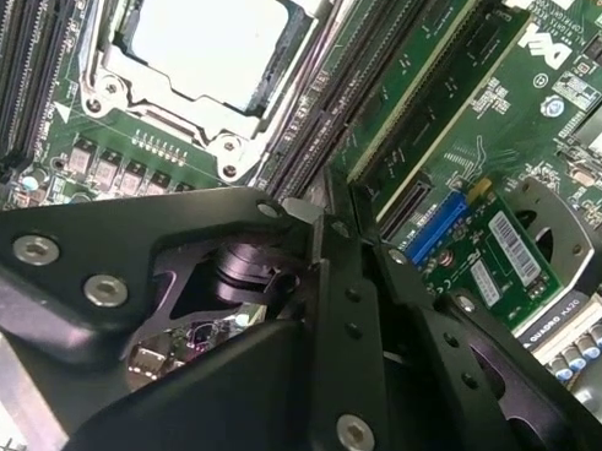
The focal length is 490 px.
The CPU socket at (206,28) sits 158 mm from the camera.
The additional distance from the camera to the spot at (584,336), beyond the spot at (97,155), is 49 mm.
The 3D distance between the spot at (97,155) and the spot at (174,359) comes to 105 mm.
